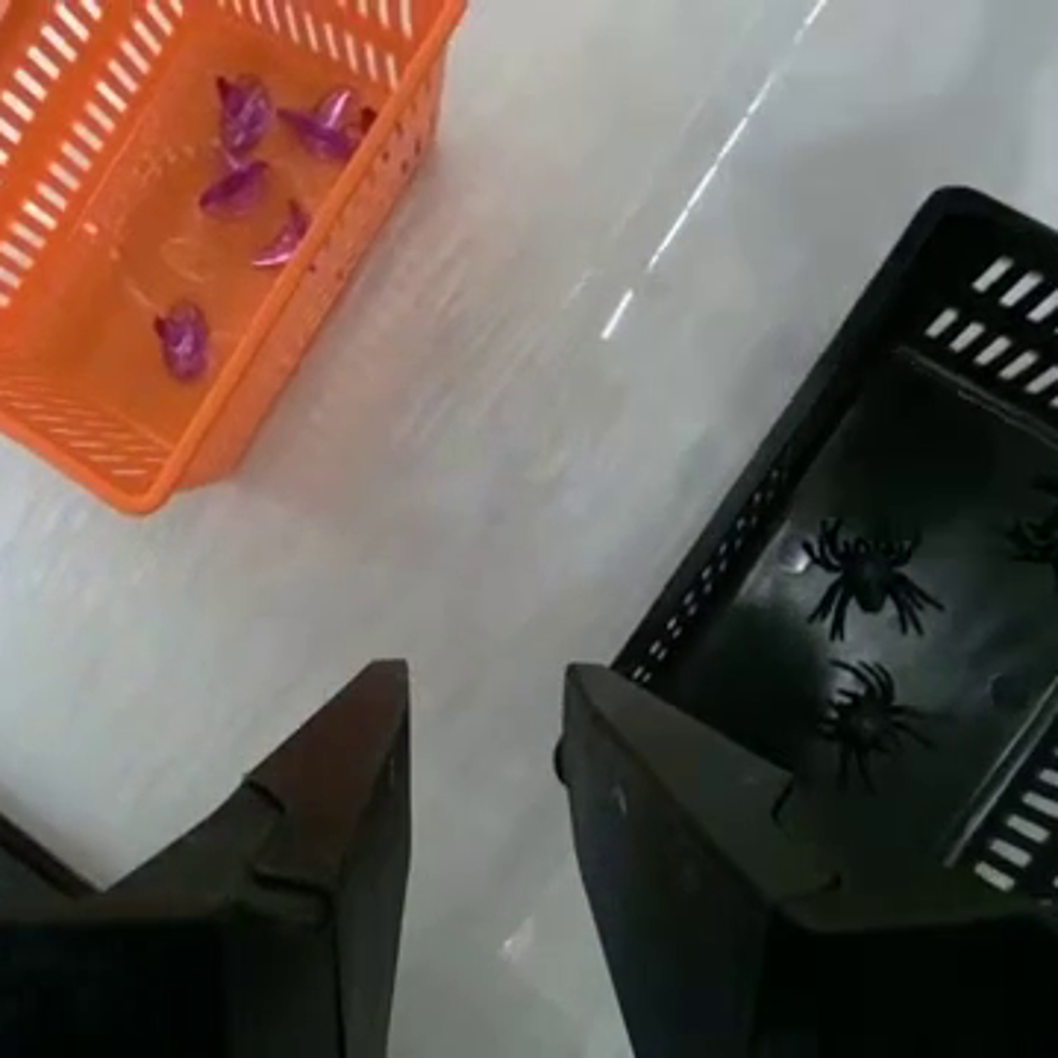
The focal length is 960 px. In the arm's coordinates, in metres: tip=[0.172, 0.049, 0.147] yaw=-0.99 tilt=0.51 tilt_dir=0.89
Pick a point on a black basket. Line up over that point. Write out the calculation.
Black basket: pixel (1044, 415)
Going straight down, the gripper lands at: (537, 681)
Gap right in the picture ≈ 0.129 m
Gap up in the picture ≈ 0.066 m
Picture right, in the arm's axes = (cos(yaw), sin(yaw)) = (cos(-0.99), sin(-0.99)) = (0.549, -0.836)
Picture up, in the arm's axes = (-sin(yaw), cos(yaw)) = (0.836, 0.549)
Move = gap right · picture right + gap up · picture up = 0.129 · (0.549, -0.836) + 0.066 · (0.836, 0.549) = (0.126, -0.072) m
Target = tip + move = (0.172, 0.049) + (0.126, -0.072) = (0.298, -0.023) m
Length of the move = √(0.126² + (-0.072)²) = 0.145 m
Already lined up (within 0.02 m)? 0.145 ≥ 0.02, so no
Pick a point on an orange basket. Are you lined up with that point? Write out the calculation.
Orange basket: pixel (36, 239)
Going straight down, the gripper lands at: (537, 681)
Gap right in the picture ≈ -0.148 m
Gap up in the picture ≈ 0.134 m
Picture right, in the arm's axes = (cos(yaw), sin(yaw)) = (cos(-0.99), sin(-0.99)) = (0.549, -0.836)
Picture up, in the arm's axes = (-sin(yaw), cos(yaw)) = (0.836, 0.549)
Move = gap right · picture right + gap up · picture up = -0.148 · (0.549, -0.836) + 0.134 · (0.836, 0.549) = (0.031, 0.197) m
Target = tip + move = (0.172, 0.049) + (0.031, 0.197) = (0.203, 0.246) m
Length of the move = √(0.031² + 0.197²) = 0.199 m
Lined up (within 0.02 m)? 0.199 ≥ 0.02, so no
